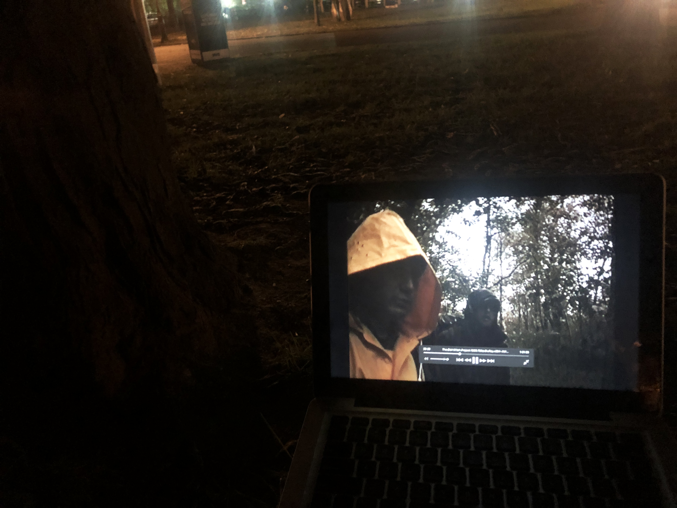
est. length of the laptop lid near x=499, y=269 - 32.3 centimeters
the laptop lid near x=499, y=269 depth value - 51.4 centimeters
